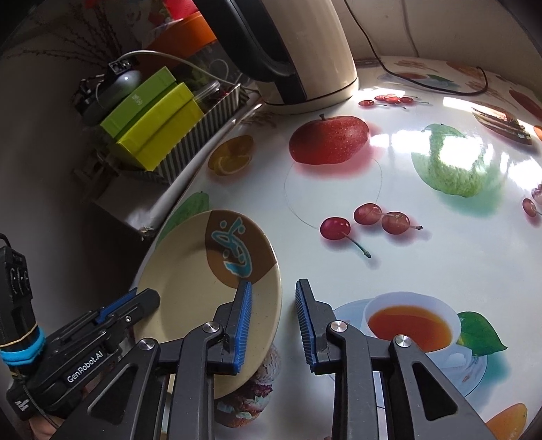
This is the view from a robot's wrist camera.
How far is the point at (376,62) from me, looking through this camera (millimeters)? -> I'd estimate 269 mm.
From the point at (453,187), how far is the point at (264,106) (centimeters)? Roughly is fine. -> Roughly 28 cm.
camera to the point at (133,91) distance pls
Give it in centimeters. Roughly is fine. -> Its depth is about 25 cm.
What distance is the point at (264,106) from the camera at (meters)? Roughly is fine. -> Maybe 0.30 m.
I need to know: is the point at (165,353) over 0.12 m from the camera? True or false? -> False.
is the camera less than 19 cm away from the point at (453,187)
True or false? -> True.
